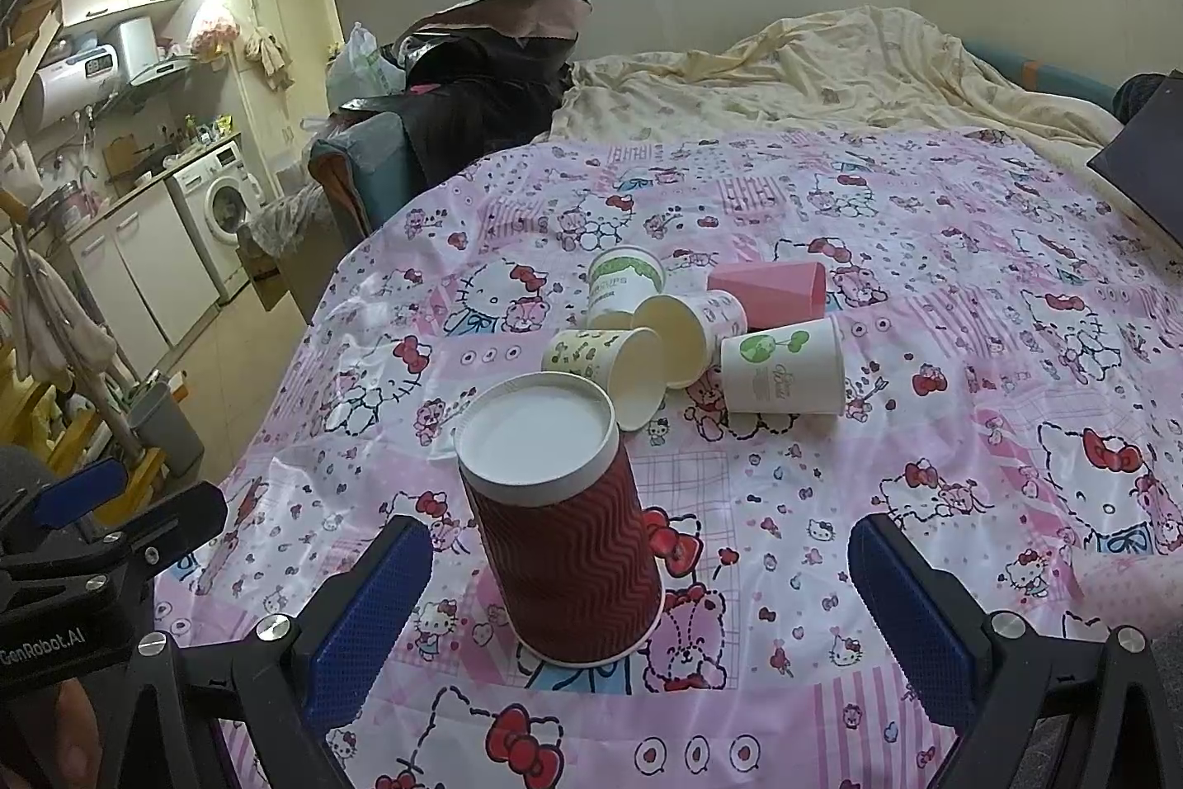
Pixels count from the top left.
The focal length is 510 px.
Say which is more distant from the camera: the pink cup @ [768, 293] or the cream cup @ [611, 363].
The pink cup is more distant.
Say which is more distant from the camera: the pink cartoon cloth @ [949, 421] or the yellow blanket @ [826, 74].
The yellow blanket is more distant.
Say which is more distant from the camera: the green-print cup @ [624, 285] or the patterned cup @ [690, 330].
The green-print cup is more distant.
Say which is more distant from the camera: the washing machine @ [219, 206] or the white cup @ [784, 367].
The washing machine is more distant.
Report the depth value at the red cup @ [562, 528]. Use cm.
It's about 16.9 cm away.
